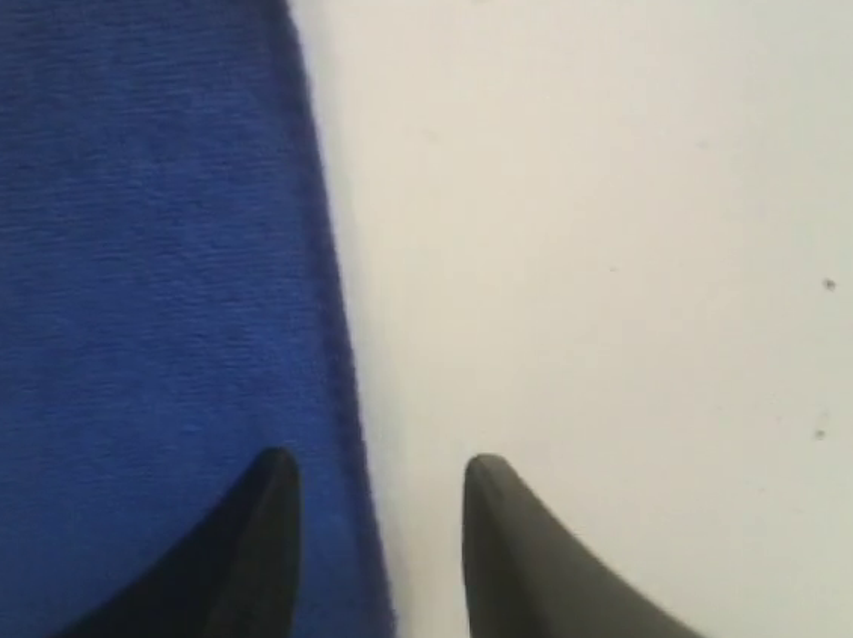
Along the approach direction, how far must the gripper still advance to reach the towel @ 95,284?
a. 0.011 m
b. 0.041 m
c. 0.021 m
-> c.
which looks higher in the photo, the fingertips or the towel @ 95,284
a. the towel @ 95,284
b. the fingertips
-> a.
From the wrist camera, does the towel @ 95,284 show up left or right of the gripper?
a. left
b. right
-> a.
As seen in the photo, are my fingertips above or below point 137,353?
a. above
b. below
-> b.
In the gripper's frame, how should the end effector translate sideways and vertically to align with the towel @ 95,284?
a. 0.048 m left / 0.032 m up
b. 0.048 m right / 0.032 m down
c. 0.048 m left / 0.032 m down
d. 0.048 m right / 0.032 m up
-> a.
